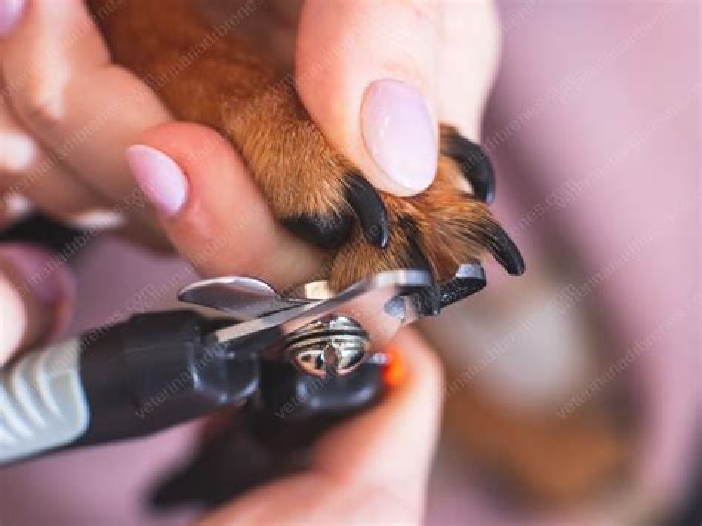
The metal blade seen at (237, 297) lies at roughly 6 inches from the camera.
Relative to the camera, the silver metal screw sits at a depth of 6 inches.
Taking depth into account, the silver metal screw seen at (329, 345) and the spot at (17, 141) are 3 inches apart.
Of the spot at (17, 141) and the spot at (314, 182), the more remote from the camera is the spot at (17, 141).
